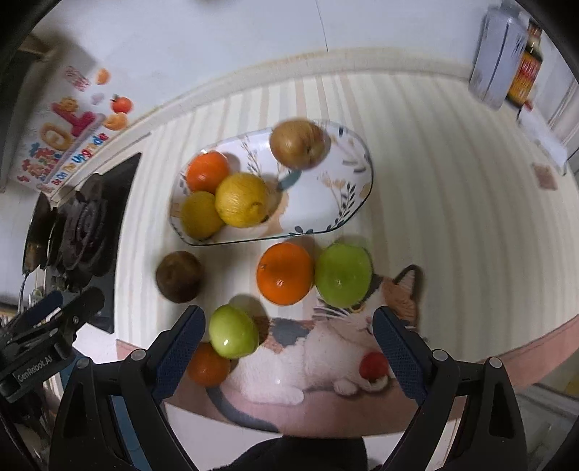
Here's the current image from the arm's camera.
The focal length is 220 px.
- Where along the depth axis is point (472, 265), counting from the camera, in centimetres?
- Its depth is about 19.7 centimetres.
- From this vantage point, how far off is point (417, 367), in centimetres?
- The camera is 6.1 centimetres from point (417, 367).
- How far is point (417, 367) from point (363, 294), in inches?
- It comes to 5.3 inches.
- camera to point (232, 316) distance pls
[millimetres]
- Close to 214 millimetres.
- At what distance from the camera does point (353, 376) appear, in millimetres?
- Close to 207 millimetres.
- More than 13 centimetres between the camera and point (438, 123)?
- Yes.
